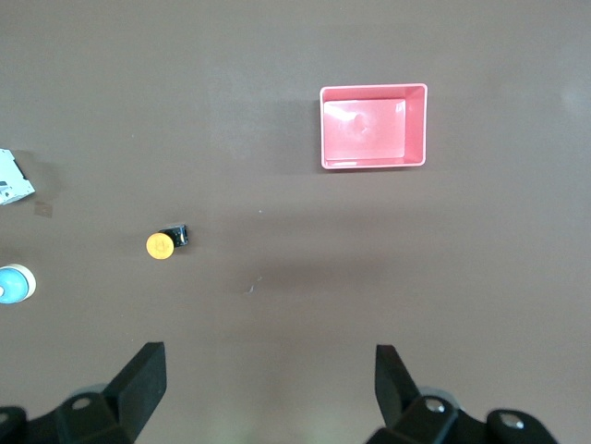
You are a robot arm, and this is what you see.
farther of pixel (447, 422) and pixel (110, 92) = pixel (110, 92)
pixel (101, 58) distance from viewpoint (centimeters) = 53
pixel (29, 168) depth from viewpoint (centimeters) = 56
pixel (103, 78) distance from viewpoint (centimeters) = 54
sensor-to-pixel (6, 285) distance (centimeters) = 57
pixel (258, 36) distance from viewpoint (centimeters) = 53
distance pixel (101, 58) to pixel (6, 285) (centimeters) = 39
